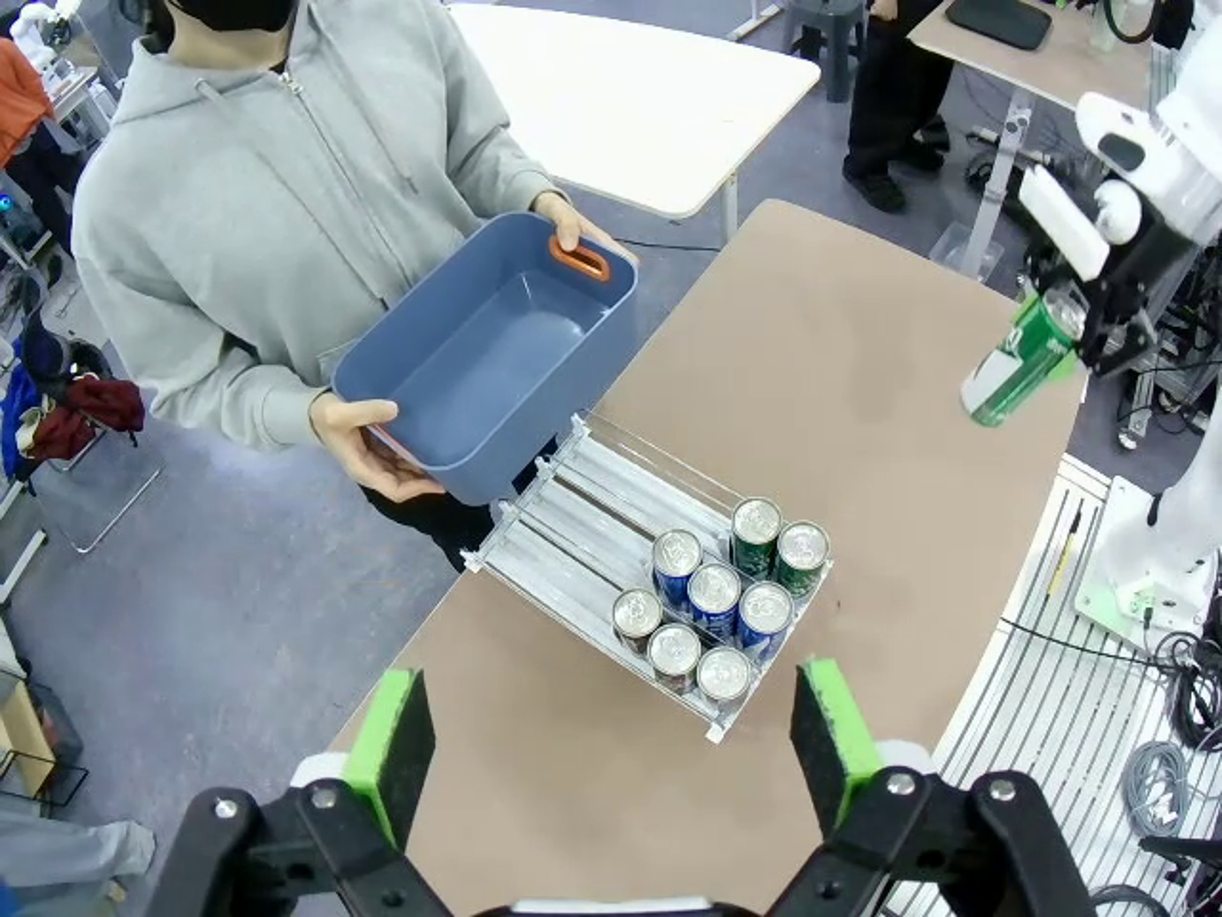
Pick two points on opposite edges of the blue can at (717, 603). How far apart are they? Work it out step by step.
Actual size ≈ 4.6 cm
Opposite edges: (690, 603), (737, 603)
Size in pixels = 737 - 690 = 47 px
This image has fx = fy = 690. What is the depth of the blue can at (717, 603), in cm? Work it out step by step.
Depth = focal length × actual size / size in pixels = 690 × 4.6 / 47 = 67.5 cm
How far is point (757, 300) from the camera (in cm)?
98.4
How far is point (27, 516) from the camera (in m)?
2.16
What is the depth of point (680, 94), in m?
1.27
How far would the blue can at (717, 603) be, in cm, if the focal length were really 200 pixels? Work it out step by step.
Depth = focal length × actual size / size in pixels = 200 × 4.6 / 47 = 19.6 cm
